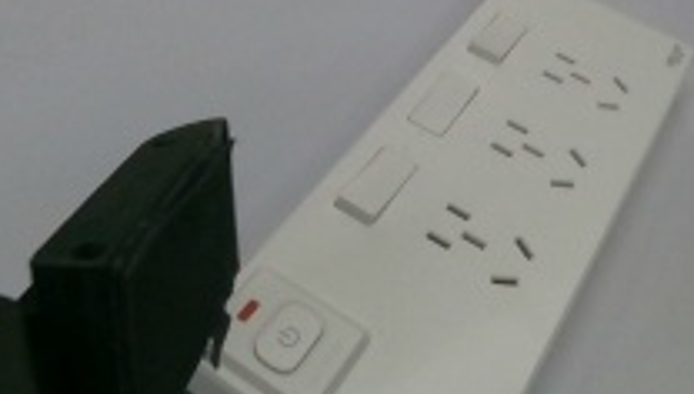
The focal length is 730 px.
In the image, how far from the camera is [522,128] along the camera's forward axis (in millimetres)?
250

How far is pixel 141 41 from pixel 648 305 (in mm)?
217

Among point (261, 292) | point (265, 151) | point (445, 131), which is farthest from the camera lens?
point (265, 151)

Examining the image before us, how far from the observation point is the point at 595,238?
22.7 centimetres

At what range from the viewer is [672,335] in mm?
236

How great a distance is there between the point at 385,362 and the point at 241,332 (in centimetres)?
3.9

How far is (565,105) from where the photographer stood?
0.258m

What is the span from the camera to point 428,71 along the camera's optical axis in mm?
263

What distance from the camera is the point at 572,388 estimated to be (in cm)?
22.5

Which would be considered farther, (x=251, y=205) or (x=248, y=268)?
(x=251, y=205)

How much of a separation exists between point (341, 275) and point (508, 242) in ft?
0.174

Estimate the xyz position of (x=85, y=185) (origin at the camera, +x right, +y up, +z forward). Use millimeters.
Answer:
(-89, 5, 255)

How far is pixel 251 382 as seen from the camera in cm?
19.5

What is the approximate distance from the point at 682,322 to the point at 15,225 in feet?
0.728

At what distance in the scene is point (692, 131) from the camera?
0.288 meters

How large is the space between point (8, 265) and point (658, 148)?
0.238 m

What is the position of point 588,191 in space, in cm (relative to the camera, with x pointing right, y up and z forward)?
(8.1, 0.2, 23.7)

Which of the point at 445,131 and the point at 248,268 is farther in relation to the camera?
the point at 445,131

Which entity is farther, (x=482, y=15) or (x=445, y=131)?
(x=482, y=15)

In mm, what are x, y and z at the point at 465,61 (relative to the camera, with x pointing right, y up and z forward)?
(45, 51, 267)

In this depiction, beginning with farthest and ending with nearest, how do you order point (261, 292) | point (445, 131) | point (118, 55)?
1. point (118, 55)
2. point (445, 131)
3. point (261, 292)

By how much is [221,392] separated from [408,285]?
5.8 centimetres

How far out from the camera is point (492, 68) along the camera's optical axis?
0.871ft
